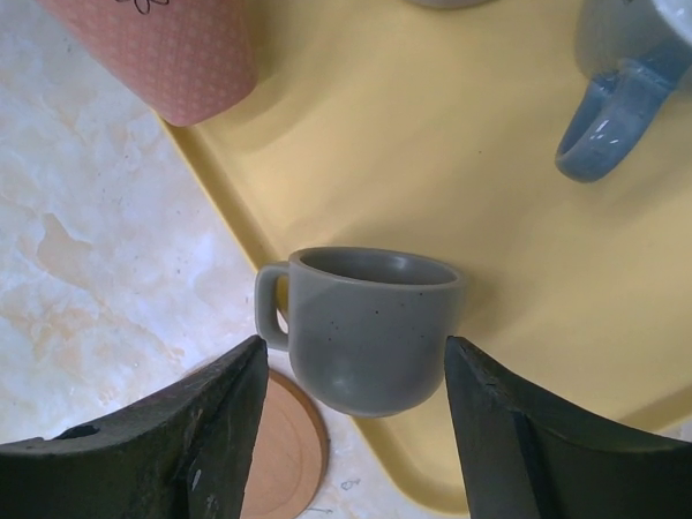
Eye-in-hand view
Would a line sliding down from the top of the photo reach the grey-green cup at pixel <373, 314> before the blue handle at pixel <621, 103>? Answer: no
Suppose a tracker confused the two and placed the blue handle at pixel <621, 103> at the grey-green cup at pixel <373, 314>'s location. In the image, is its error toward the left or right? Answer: left
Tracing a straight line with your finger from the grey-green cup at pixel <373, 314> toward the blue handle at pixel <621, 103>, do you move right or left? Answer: right
